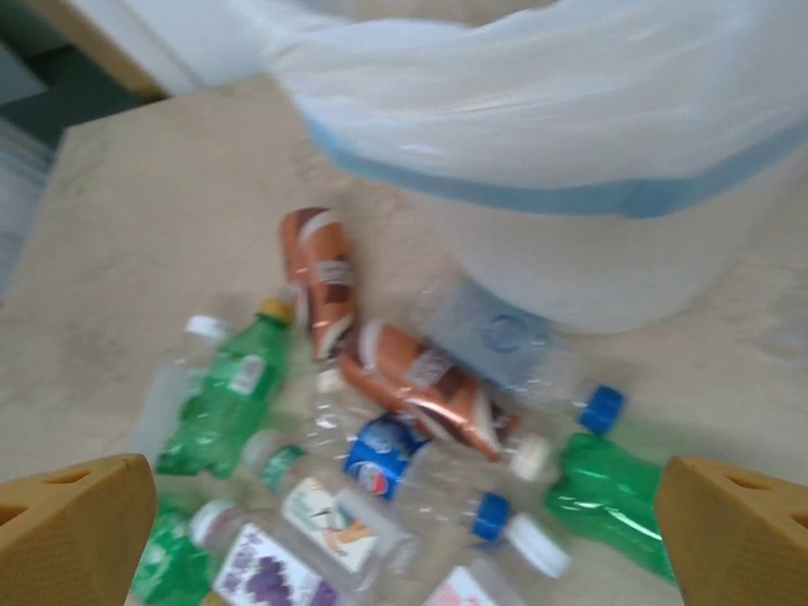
how far is the blue label at (385, 447) in front of gripper along the direction its pointing
Report lengths in m.
Answer: 0.188 m
how far is the blue cap at (604, 404) in front of gripper along the direction its pointing
Report lengths in m.
Answer: 0.185 m
In this wrist-cam shot, is the blue cap at (604, 404) right of the fingers?
Answer: yes
